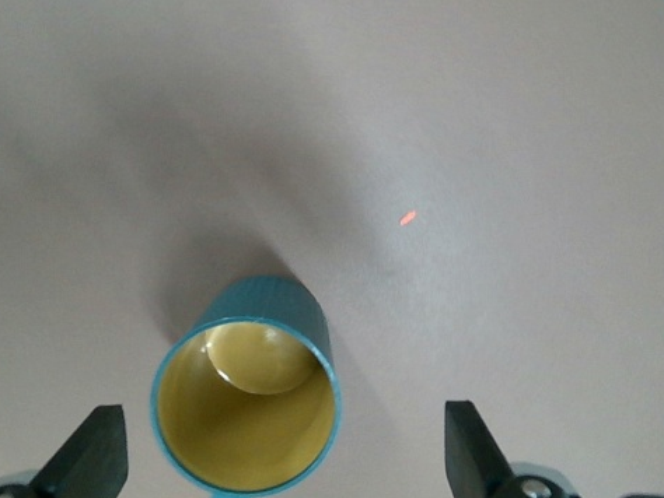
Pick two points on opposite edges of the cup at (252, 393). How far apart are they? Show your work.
Physical span ~ 8.0 cm
Opposite edges: (196, 323), (314, 469)
Span in the image = sqrt((314 - 196)**2 + (469 - 323)**2) = 188 px
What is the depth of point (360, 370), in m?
0.33
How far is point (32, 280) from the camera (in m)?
0.32
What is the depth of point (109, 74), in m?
0.30
